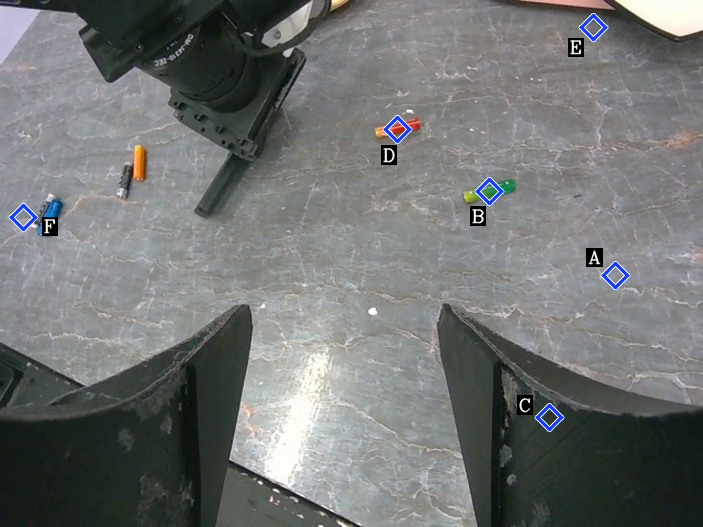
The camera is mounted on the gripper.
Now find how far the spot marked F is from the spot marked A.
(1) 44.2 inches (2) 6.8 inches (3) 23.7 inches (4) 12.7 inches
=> (3)
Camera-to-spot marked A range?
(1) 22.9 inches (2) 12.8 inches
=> (2)
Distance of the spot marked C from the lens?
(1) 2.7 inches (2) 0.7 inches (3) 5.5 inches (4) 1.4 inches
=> (1)
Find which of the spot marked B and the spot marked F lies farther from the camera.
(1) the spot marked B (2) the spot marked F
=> (2)
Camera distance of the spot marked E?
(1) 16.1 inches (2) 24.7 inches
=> (1)
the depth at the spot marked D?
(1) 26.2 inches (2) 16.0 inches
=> (2)
